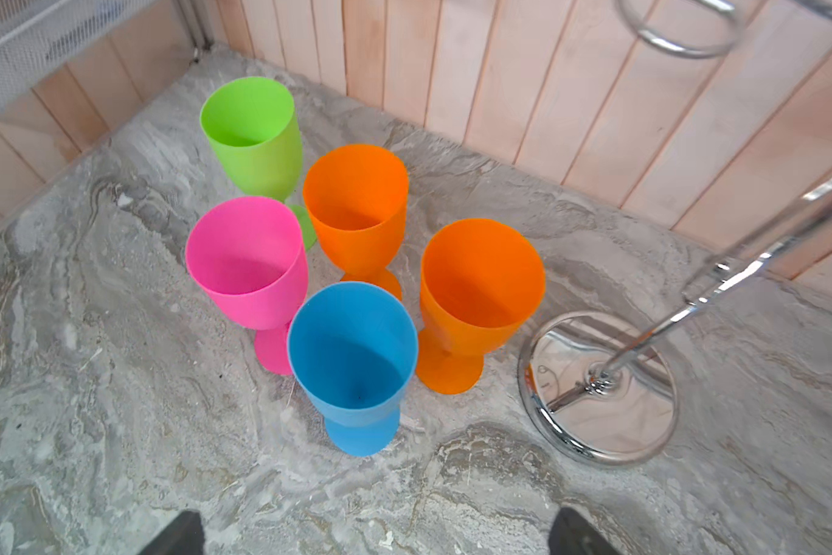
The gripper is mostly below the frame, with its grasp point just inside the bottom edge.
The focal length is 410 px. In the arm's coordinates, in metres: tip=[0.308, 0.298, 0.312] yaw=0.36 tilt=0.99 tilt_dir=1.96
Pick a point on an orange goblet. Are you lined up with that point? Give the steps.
Orange goblet: at (483, 272)
Going straight down, the gripper lands at: (385, 546)
Offset right in the image ≈ 0.084 m
Offset up in the image ≈ 0.178 m
Image right, in the arm's axes = (cos(yaw), sin(yaw)) = (cos(0.36), sin(0.36)) = (0.936, 0.352)
Image up, in the arm's axes = (-sin(yaw), cos(yaw)) = (-0.352, 0.936)
Move = offset right × image right + offset up × image up = 0.084 × (0.936, 0.352) + 0.178 × (-0.352, 0.936) = (0.016, 0.196) m
New position = tip + move = (0.308, 0.298) + (0.016, 0.196) = (0.324, 0.494) m
Distance to move = √(0.016² + 0.196²) = 0.197 m
Lined up (within 0.02 m)? 0.197 ≥ 0.02, so no
